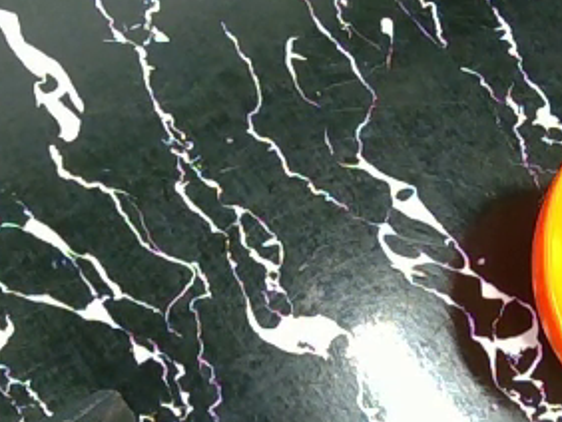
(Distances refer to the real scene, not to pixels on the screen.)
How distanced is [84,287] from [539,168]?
172 mm

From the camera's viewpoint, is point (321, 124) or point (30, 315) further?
point (321, 124)

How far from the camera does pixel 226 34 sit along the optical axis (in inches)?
11.67

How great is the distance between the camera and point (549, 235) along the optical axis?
229 mm

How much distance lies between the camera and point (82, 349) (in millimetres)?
263

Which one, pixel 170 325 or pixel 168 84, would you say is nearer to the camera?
pixel 170 325

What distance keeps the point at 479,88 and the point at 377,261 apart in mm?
80

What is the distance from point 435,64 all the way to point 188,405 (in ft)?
0.513

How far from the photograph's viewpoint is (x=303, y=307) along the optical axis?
0.894ft

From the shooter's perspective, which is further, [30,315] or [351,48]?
[351,48]

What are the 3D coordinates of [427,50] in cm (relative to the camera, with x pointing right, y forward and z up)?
(5.6, 30.3, 6.1)

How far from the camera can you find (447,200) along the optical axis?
288 mm

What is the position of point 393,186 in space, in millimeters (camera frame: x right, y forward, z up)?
(42, 287, 9)

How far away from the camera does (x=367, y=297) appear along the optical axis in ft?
0.903

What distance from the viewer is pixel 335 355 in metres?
0.269

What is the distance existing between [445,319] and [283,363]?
0.061 metres

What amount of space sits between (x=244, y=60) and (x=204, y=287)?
3.33 inches

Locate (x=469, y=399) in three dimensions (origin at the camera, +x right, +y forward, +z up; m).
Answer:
(0.068, 0.269, -0.067)

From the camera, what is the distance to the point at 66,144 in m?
0.281

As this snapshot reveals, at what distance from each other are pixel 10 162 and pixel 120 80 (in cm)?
4.7

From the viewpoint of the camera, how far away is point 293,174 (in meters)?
0.285
